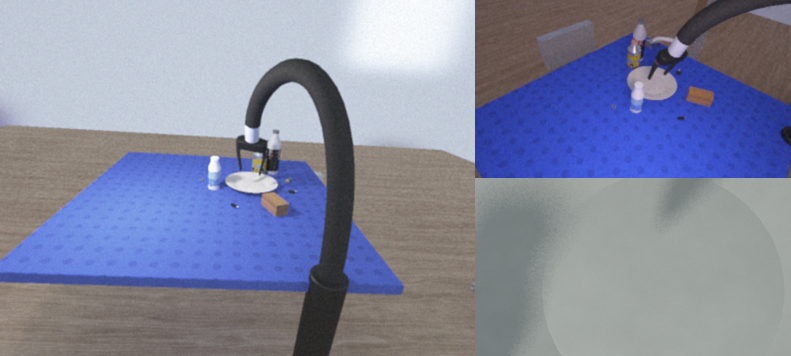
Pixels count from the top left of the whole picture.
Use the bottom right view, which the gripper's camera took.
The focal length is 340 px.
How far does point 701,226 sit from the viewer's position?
0.566 ft

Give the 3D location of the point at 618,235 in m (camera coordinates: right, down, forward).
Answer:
(-0.008, -0.016, 0.174)

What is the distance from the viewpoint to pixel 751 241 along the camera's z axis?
17.2cm

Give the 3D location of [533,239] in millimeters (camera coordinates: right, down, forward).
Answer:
(-51, -14, 173)

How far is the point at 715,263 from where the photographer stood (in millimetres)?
174

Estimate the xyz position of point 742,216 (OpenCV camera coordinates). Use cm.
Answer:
(5.4, -2.5, 17.1)

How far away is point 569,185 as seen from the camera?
170 millimetres

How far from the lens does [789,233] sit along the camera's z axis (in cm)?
16.8

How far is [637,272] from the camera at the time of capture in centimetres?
17.6

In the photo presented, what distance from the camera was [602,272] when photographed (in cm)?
17.6

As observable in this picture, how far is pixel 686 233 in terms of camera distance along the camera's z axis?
173 mm

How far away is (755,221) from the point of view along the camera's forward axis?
17.1cm
